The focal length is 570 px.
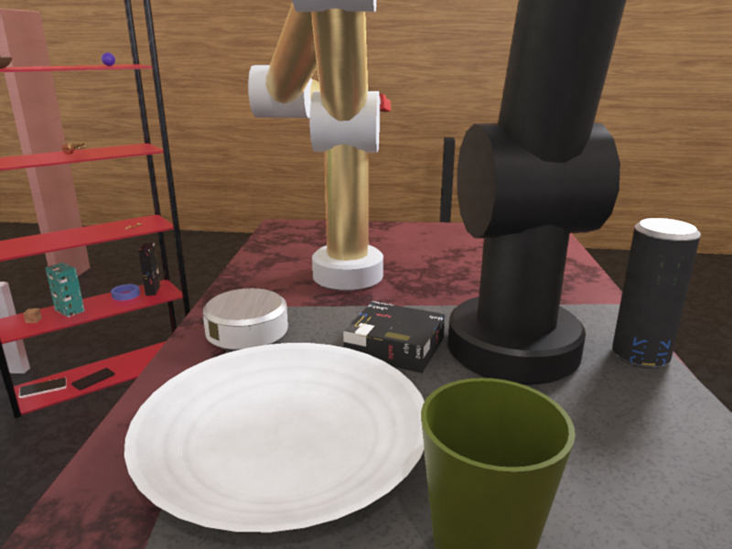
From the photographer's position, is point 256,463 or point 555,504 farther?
point 256,463

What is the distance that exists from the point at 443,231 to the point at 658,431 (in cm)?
52.7

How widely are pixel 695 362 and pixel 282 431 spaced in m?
2.326

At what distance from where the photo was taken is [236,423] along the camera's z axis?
454mm

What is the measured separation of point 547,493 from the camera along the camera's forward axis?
0.945ft

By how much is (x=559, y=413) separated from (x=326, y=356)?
252 mm

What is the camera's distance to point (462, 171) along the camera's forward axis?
0.524m

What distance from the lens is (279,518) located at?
1.135 ft

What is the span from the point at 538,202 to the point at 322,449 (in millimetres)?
258

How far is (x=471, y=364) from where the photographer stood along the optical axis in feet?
1.726

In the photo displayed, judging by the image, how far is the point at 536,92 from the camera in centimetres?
42.9

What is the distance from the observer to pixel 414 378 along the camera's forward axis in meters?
0.522

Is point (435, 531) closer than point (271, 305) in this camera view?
Yes

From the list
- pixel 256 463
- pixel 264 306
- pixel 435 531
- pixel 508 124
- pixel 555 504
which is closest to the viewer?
pixel 435 531

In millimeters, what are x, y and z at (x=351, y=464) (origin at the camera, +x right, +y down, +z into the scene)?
(-10, 137, 410)

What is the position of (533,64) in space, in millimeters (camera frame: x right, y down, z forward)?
(125, -156, 422)

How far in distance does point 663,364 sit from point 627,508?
0.664 ft

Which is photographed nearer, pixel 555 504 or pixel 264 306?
pixel 555 504

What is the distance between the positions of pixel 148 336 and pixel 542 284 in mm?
2294

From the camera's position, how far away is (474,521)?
29.3 cm

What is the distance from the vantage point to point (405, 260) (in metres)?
0.805

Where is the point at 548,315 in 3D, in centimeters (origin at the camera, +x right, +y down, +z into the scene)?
(16.6, 3.7, 51.8)

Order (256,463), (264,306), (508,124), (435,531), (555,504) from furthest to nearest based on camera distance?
(264,306), (508,124), (256,463), (555,504), (435,531)
